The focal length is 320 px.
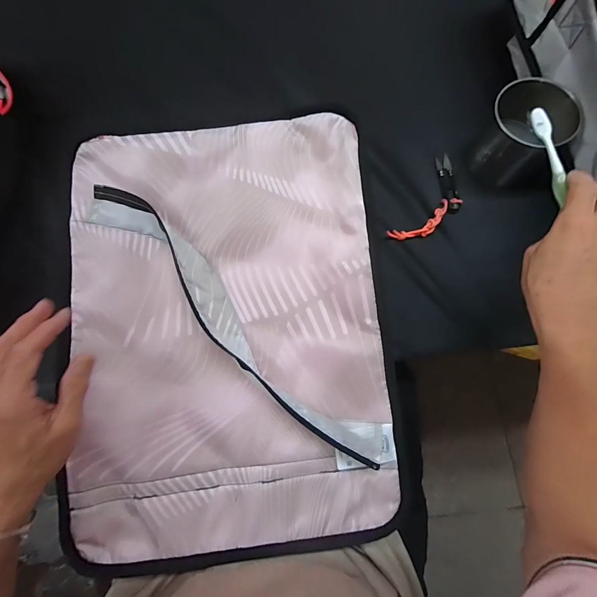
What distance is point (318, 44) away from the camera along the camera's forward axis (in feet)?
1.960

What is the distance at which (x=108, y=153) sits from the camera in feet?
1.283

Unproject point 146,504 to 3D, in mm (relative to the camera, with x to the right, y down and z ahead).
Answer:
(-163, 221, 344)

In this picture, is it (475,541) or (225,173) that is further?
(475,541)

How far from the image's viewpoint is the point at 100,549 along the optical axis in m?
0.332

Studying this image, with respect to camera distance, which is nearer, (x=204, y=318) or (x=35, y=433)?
(x=35, y=433)

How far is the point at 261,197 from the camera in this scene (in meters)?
0.399

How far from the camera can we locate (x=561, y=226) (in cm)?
27.3

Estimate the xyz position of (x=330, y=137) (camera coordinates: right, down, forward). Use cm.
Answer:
(3.9, -19.4, 38.7)

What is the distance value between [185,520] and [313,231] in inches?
13.97

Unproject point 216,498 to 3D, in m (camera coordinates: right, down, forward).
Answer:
(-0.091, 0.222, 0.357)

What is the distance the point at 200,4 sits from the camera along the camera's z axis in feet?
1.625

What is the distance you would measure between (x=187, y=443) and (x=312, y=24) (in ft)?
2.343

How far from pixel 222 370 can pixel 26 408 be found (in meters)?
0.183

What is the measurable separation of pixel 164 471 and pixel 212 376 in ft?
0.364

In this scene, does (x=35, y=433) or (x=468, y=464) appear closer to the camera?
(x=35, y=433)

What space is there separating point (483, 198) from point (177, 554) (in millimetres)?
589

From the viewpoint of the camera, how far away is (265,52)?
0.564m

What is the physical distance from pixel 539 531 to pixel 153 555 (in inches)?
15.21

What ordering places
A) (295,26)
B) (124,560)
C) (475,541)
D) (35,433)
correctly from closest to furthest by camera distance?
(35,433) → (124,560) → (295,26) → (475,541)

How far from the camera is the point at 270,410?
1.236ft

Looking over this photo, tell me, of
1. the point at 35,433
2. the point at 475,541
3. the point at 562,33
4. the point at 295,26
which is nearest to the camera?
the point at 35,433

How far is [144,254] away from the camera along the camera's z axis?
39.5 centimetres
